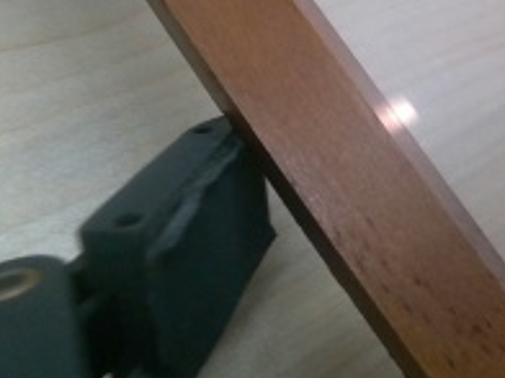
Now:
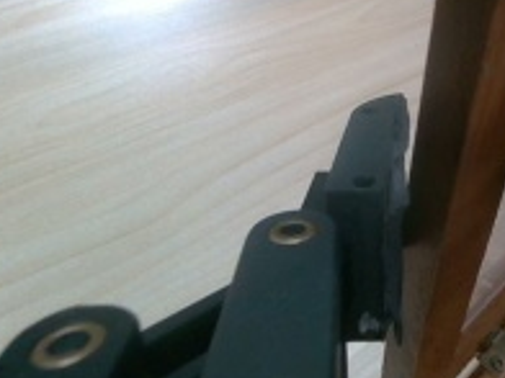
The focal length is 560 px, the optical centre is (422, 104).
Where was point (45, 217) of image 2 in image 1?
out of view
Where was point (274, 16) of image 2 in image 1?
out of view
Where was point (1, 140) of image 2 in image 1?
out of view
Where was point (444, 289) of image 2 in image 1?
on the gripper
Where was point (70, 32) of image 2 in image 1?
out of view
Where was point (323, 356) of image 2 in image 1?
on the gripper
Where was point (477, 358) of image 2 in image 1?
out of view
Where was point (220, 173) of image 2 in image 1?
out of view
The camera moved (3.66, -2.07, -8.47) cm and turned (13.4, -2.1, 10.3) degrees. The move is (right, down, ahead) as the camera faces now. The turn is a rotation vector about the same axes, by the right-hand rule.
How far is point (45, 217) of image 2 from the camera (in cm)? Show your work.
Match in image 1: out of view, so can't triangulate
Depth by eye: about 20.1 cm
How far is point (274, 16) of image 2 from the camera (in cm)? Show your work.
Match in image 1: out of view, so can't triangulate
Depth by eye: about 30.7 cm
